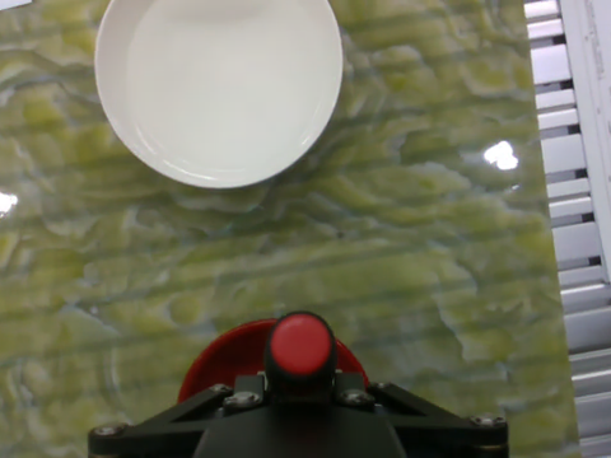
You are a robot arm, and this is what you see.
Please tell me the depth of point [106, 187] as seen from the camera. In m, please. No need to be exact. Answer in JSON.
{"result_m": 0.51}
Distance of point [354, 361] from the lens, in m? No need to be exact. Answer in JSON.
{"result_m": 0.46}
Camera-to-point [536, 387] range, in m? No need to be exact. Answer in JSON.
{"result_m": 0.53}
From this vantage point, how far off is point [480, 251], in m? No need to be exact. Answer in JSON.
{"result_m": 0.52}
What distance is point [587, 346] from the camera at, in m? No need to be exact. Answer in JSON.
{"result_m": 0.53}
